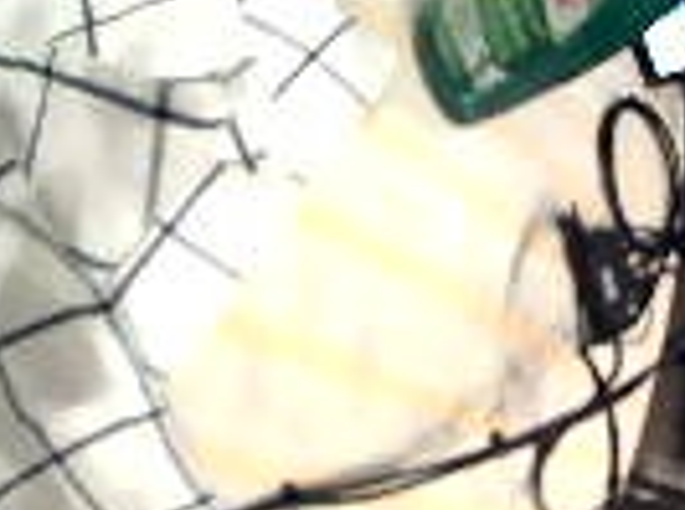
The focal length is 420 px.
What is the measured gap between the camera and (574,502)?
0.284 metres

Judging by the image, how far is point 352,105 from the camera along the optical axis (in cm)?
21.9

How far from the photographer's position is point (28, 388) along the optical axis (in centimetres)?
14.8

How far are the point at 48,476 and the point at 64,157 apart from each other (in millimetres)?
147

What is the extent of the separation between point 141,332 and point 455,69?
207mm

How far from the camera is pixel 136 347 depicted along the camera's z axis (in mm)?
171

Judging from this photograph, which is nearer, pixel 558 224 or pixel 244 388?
pixel 244 388

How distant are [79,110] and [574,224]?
1.000 ft

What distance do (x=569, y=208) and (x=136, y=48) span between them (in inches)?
11.74

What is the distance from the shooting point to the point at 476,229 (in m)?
0.252

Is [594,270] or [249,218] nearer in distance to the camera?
[249,218]

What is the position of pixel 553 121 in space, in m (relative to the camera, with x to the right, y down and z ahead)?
(0.158, -0.104, 0.286)

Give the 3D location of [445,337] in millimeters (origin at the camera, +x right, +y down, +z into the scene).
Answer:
(60, 48, 238)

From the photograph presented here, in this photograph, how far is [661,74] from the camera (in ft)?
1.074

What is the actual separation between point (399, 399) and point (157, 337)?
132mm

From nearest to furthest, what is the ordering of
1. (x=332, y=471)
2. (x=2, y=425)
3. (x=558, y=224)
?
(x=2, y=425)
(x=332, y=471)
(x=558, y=224)

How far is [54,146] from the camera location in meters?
0.159

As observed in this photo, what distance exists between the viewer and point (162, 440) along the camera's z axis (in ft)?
0.572

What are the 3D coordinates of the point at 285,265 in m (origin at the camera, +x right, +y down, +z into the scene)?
(-0.028, 0.005, 0.208)

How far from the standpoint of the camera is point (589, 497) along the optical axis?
29.2 centimetres

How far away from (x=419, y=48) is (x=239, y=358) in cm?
20.4

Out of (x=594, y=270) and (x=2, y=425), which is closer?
(x=2, y=425)

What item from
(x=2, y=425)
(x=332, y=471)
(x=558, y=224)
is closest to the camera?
(x=2, y=425)
